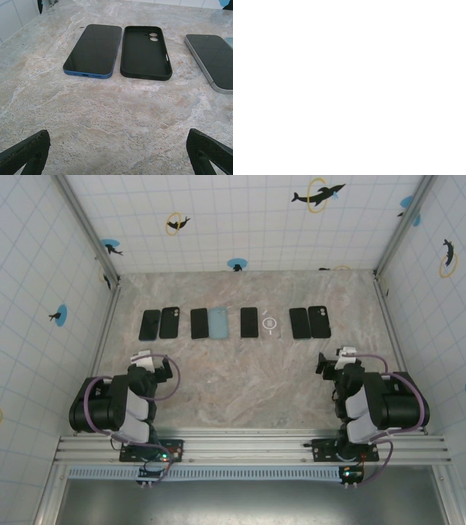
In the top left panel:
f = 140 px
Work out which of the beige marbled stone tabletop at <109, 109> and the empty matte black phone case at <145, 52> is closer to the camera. The beige marbled stone tabletop
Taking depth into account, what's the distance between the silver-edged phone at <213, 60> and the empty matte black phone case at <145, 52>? 10.6 cm
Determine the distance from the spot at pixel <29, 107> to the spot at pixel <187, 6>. 49.9 cm
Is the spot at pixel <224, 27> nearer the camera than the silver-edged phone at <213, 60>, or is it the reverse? The silver-edged phone at <213, 60>
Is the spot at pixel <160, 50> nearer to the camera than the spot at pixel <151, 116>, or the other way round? The spot at pixel <151, 116>
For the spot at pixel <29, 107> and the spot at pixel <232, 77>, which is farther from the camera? The spot at pixel <232, 77>
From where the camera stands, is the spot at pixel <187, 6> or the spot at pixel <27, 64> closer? The spot at pixel <27, 64>
